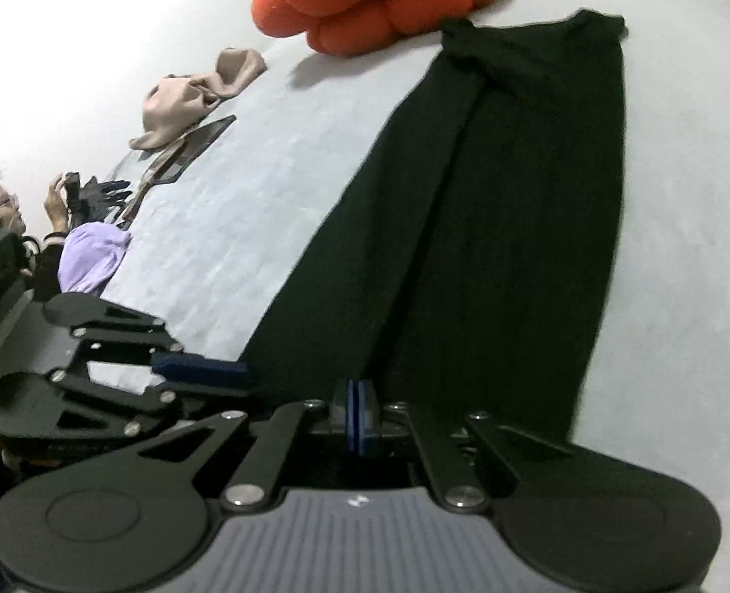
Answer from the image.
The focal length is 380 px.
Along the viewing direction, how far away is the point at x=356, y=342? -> Depth: 18.3 cm.
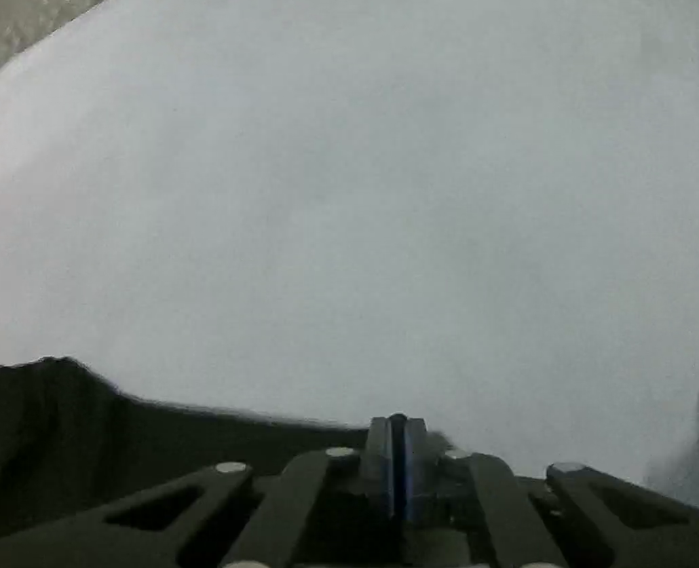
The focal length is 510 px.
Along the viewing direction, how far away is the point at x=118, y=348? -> Depth: 23.5 cm.
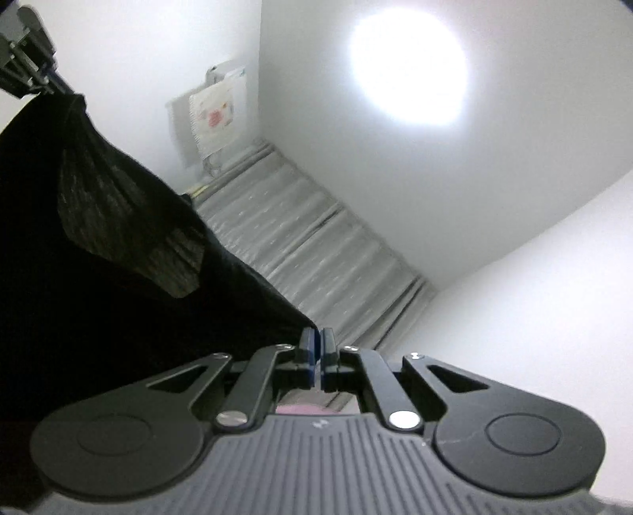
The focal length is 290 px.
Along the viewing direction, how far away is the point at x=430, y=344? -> Depth: 208.7 cm.
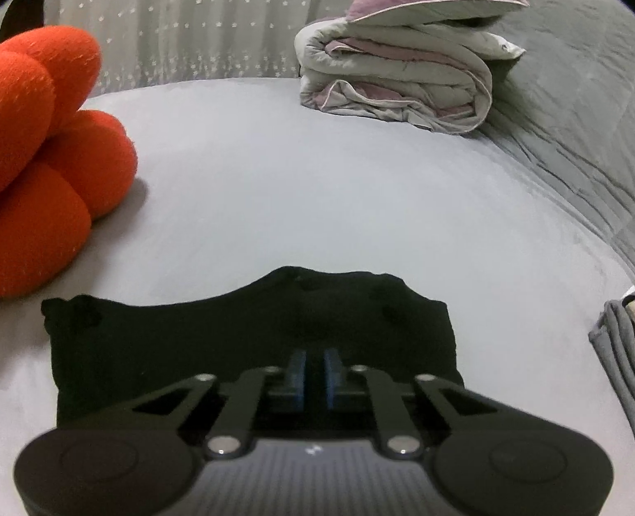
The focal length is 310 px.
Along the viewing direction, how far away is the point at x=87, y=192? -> Depth: 23.8 cm.
